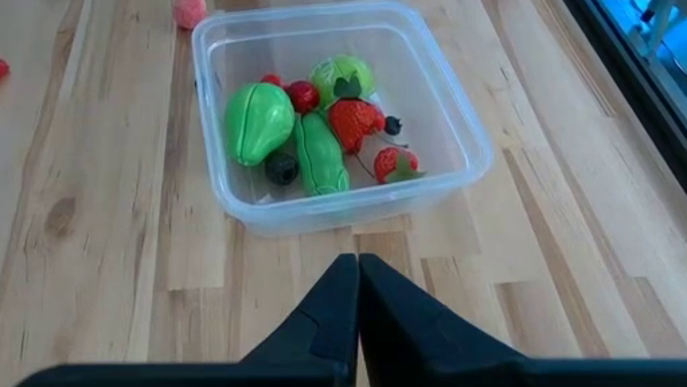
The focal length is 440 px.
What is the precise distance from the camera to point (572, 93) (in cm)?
41.8

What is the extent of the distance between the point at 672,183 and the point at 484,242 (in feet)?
0.607

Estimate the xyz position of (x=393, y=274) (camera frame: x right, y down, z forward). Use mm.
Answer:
(10, 17, 92)

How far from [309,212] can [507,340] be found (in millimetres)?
154

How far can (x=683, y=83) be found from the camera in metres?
1.831

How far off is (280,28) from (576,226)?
26.8 centimetres

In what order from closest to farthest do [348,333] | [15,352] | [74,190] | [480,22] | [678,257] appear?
1. [348,333]
2. [15,352]
3. [74,190]
4. [678,257]
5. [480,22]

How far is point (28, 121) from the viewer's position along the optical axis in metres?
0.321

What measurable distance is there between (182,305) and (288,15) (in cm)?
21.8

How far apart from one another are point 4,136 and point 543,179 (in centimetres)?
41.8

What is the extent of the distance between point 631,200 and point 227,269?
318mm

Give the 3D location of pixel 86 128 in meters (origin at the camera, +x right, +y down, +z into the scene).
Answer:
(-0.198, -0.050, 0.325)

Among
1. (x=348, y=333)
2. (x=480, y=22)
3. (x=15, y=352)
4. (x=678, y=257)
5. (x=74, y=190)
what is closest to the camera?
(x=348, y=333)

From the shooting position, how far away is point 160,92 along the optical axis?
353 millimetres

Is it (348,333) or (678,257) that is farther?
(678,257)

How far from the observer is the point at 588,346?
29.0cm

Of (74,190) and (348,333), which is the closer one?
(348,333)

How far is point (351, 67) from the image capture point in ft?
1.100

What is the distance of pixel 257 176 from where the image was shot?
32.3cm

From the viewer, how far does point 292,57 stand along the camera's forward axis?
341mm

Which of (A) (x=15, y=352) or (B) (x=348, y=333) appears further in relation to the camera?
(A) (x=15, y=352)

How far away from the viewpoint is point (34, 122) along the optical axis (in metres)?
0.321

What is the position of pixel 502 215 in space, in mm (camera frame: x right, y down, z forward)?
(119, 17, 334)
